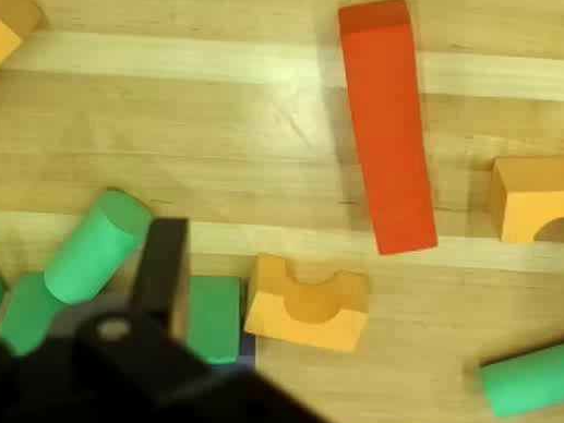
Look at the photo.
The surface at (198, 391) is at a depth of 95 mm.
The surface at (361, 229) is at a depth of 520 mm.
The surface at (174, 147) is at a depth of 486 mm.
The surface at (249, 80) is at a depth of 459 mm.
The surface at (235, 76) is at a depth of 459 mm.
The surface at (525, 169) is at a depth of 486 mm.
